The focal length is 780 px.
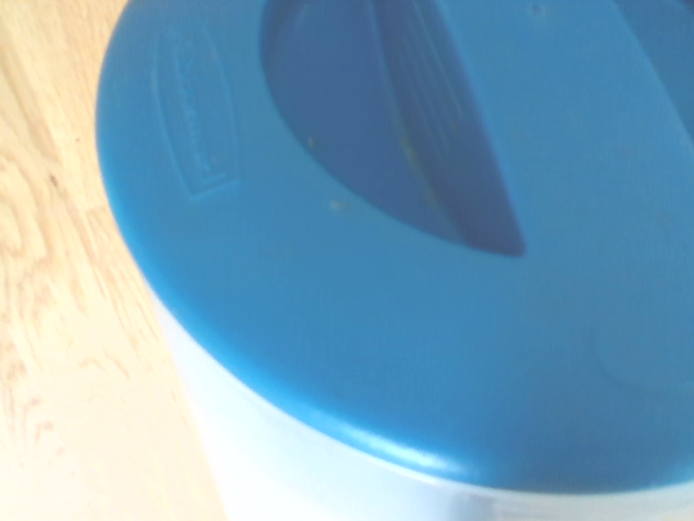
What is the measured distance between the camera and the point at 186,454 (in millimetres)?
402

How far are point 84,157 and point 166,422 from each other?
13.9 cm

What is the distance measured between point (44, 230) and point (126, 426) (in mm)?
108

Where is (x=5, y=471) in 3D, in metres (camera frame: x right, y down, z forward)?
(-0.172, 0.106, 0.394)

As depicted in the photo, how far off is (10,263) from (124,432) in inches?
4.03

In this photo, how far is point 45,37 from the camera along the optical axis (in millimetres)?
323

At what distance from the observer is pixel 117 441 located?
1.297 feet

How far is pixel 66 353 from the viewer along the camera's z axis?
374 millimetres

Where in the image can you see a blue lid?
(435, 236)

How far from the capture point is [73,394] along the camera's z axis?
0.38 m

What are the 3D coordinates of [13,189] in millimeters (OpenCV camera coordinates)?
(-147, -31, 344)

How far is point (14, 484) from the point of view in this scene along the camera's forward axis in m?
0.40

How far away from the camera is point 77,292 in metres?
0.36

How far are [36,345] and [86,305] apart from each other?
0.03m

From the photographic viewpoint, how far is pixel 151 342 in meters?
0.38
